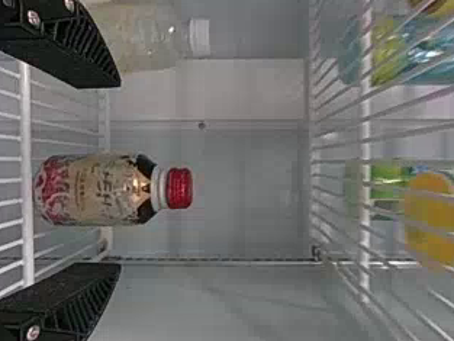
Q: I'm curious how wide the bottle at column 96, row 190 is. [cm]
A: Somewhere near 6.0 cm.
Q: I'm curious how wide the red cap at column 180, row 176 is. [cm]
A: Somewhere near 2.2 cm.
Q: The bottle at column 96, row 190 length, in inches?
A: I'd put the bottle at column 96, row 190 at 5.1 in.
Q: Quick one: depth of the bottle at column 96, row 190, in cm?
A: Maybe 25.9 cm.
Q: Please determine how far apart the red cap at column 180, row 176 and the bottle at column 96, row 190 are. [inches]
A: Best guess: 2.7 in.
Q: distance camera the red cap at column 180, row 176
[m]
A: That's 0.276 m.
